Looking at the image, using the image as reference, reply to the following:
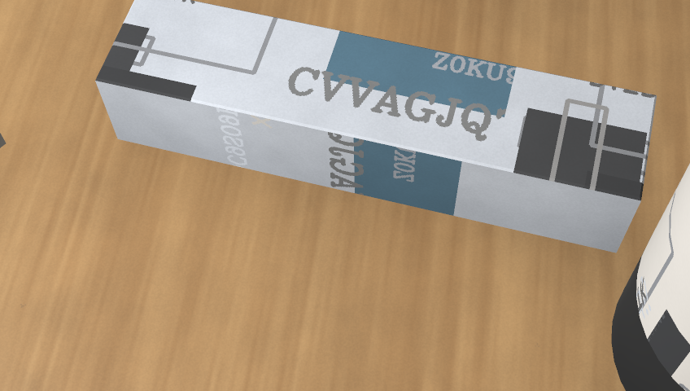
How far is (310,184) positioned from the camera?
0.407m

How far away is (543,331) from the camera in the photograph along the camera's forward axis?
37.4 cm

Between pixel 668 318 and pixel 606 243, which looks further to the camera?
pixel 606 243

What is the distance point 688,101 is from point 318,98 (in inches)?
6.34

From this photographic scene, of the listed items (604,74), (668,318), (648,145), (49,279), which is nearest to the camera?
(668,318)

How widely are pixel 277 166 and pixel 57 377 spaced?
11.5cm

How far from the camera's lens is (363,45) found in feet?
1.275

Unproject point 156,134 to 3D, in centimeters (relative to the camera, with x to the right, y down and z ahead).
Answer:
(-7.6, -2.4, 40.7)

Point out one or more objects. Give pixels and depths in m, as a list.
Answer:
- box [382, 119]: 0.371 m

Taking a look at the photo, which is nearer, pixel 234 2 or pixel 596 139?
pixel 596 139

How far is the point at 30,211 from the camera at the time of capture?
0.403 metres

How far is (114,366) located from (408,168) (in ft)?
0.426

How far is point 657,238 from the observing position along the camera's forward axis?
0.316 metres

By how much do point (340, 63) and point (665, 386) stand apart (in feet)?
0.538

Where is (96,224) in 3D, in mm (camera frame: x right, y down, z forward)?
(-98, 11, 400)

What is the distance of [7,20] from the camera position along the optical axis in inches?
17.80

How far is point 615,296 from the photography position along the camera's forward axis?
0.380m

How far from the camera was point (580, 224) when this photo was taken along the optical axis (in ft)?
1.239
